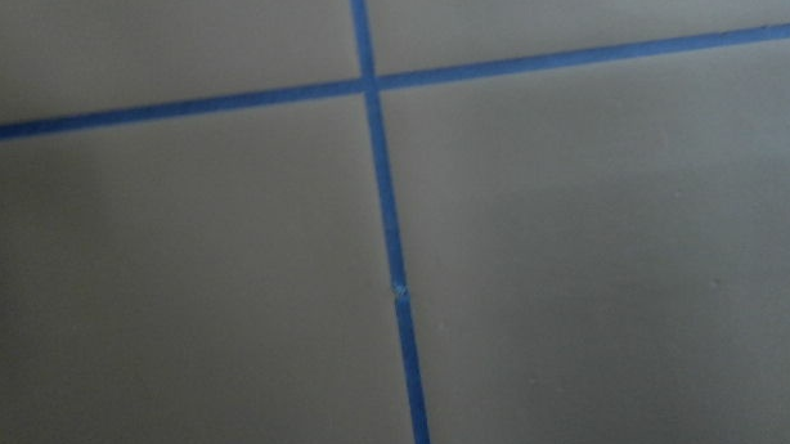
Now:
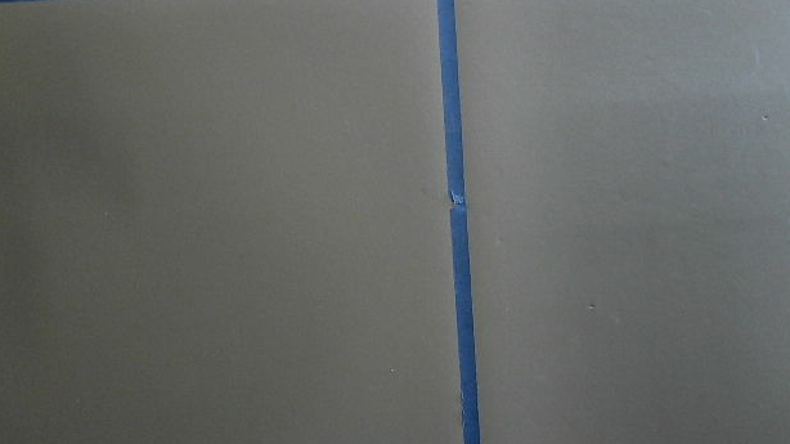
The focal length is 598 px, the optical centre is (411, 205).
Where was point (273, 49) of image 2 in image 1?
[221, 168]
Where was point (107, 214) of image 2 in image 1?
[78, 330]
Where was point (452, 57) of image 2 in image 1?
[385, 161]
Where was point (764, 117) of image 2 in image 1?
[678, 192]
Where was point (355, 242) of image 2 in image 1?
[309, 338]
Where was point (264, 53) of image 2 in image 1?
[213, 172]
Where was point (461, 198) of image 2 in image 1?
[403, 289]
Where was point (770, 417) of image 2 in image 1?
out of view
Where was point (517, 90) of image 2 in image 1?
[447, 186]
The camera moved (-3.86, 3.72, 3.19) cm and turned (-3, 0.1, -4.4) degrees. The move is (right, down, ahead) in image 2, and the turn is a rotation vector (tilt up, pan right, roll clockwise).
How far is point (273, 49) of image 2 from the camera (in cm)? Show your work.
Same point in image 1: (221, 168)
Lens distortion: small
Without the rotation = (221, 168) rotated by (3, -0.1, 4.4) degrees = (223, 122)
Disparity in y = 122 − 49 = 73 px
Pixels from centre = 122 − 205 = -83 px
Depth = (focal length × move down − pixels from centre × move ahead) / disparity = (598 × 3.72 − (-83) × 3.19) / 73 = (2224.56 − (-264.77)) / 73 = 2489.33 / 73 = 34.1 cm
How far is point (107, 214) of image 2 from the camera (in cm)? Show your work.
Same point in image 1: (78, 330)
Lens distortion: small
Without the rotation = (78, 330) rotated by (3, -0.1, 4.4) degrees = (72, 272)
Disparity in y = 272 − 214 = 58 px
Pixels from centre = 272 − 205 = 67 px
Depth = (focal length × move down − pixels from centre × move ahead) / disparity = (598 × 3.72 − 67 × 3.19) / 58 = (2224.56 − 213.73) / 58 = 2010.83 / 58 = 34.7 cm
